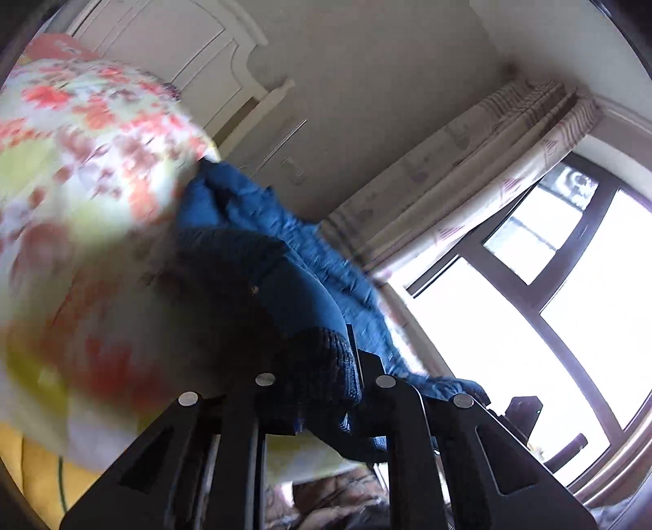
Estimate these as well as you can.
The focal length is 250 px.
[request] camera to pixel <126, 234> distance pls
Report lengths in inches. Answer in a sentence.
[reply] The depth is 6.5 in.
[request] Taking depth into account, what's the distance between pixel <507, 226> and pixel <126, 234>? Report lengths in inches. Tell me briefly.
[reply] Best guess: 64.1 in.
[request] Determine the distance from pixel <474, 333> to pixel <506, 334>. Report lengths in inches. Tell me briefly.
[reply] Estimated: 7.1 in.
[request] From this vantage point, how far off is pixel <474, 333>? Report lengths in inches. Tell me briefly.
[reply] 43.0 in or so.
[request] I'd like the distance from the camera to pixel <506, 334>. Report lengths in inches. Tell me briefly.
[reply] Maybe 37.7 in.
